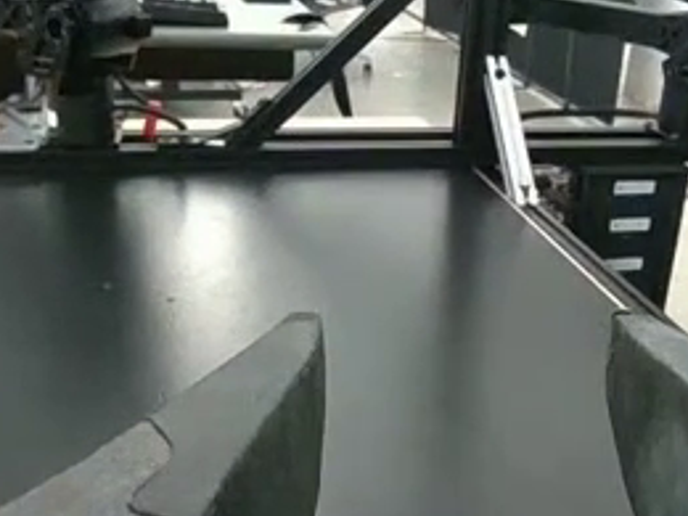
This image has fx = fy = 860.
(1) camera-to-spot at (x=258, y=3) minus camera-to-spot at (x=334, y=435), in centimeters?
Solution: 91.1
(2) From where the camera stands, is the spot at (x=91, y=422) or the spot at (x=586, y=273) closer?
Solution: spot at (x=91, y=422)
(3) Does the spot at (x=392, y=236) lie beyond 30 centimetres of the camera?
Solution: Yes.
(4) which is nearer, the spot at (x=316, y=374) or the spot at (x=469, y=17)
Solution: spot at (x=316, y=374)
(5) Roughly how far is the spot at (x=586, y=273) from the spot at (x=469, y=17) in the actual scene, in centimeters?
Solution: 30.4
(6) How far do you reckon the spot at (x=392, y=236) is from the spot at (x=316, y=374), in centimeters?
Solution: 54.0
